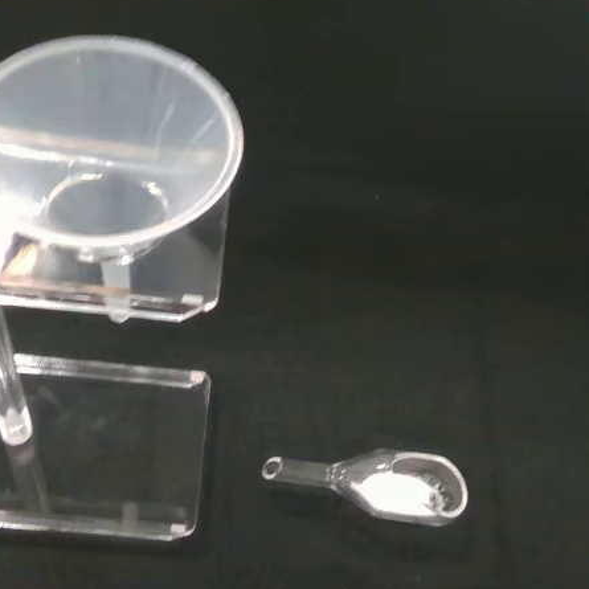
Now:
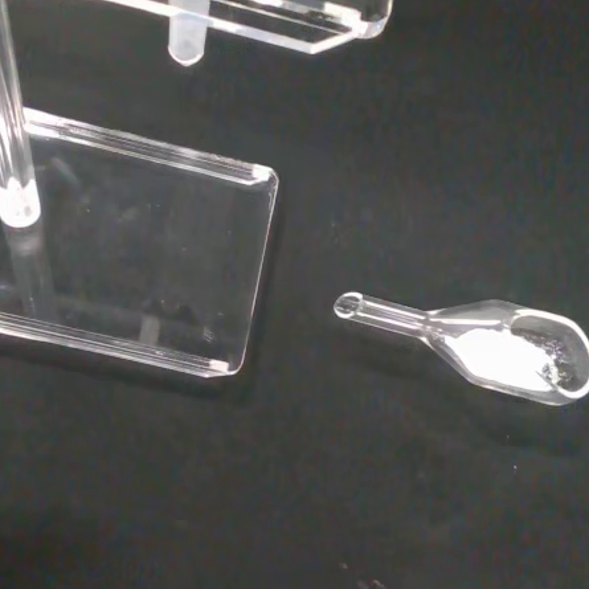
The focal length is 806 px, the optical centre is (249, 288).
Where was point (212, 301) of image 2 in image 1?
[169, 479]
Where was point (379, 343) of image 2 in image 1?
[301, 495]
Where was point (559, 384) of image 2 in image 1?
[442, 508]
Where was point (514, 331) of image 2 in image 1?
[402, 472]
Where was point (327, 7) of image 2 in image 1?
[184, 297]
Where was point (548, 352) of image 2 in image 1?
[431, 484]
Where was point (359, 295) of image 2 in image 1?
[279, 459]
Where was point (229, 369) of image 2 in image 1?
[186, 531]
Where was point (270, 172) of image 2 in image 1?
[204, 375]
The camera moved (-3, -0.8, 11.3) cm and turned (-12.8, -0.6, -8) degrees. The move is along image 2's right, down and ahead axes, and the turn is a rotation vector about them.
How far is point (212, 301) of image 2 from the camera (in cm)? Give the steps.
Same point in image 1: (169, 479)
Lens distortion: small
Corrected for the turn = (169, 479) rotated by (12.8, 0.6, 8) degrees = (167, 284)
Shift in x = 167 - 212 = -45 px
Pixels from centre = 167 - 249 = -82 px
Depth = (focal length · move right - pixels from centre · move ahead) / shift = (806 · (-3) - (-82) · 11.3) / (-45) = (-2418 - (-926.6)) / (-45) = -1491.4 / (-45) = 33.1 cm
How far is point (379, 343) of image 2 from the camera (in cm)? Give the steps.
Same point in image 1: (301, 495)
Lens distortion: small
Corrected for the turn = (301, 495) rotated by (12.8, 0.6, 8) degrees = (292, 317)
Shift in x = 292 - 379 = -87 px
Pixels from centre = 292 - 249 = 43 px
Depth = (focal length · move right - pixels from centre · move ahead) / shift = (806 · (-3) - 43 · 11.3) / (-87) = (-2418 - 485.9) / (-87) = -2903.9 / (-87) = 33.4 cm
